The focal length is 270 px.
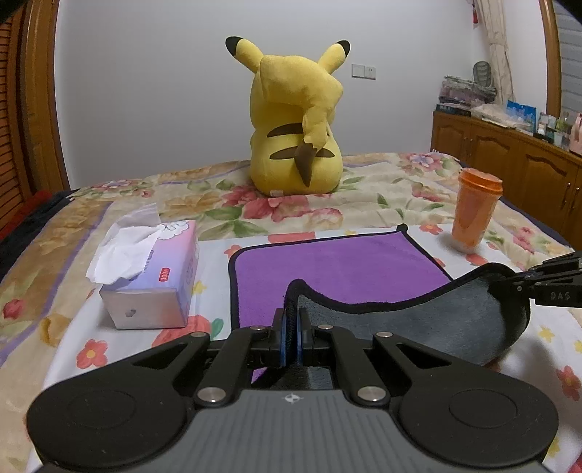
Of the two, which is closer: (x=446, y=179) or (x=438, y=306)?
(x=438, y=306)

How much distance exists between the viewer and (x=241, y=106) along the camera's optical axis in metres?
1.365

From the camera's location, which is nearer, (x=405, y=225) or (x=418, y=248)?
(x=418, y=248)

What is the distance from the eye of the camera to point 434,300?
9.36 inches

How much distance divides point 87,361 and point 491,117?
1.859 m

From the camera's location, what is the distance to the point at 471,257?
1.267 feet

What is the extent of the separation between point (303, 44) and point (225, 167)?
105.4 cm

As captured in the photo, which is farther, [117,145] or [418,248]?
[117,145]

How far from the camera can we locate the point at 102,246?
0.251 m

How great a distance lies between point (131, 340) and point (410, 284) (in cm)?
33.5

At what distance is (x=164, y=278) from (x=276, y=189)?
0.416 m

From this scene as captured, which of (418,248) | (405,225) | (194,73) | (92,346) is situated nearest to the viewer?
(92,346)

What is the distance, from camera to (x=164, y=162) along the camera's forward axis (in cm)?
142.5

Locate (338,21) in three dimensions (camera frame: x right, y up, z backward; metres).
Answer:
(0.267, 1.382, -1.166)

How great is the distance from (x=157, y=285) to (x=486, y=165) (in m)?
1.698

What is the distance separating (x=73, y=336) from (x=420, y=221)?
630mm

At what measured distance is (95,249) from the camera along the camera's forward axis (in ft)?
1.335

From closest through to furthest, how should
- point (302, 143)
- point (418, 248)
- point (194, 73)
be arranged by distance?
point (418, 248)
point (302, 143)
point (194, 73)

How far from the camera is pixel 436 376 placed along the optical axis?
2.46 inches

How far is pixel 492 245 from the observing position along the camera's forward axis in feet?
1.389

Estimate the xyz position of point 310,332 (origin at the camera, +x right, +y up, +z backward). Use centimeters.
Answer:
(0.7, -3.3, -10.9)

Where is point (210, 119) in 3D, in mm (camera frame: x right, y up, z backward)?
(-480, 757, -1362)

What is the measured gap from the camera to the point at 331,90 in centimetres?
51.7
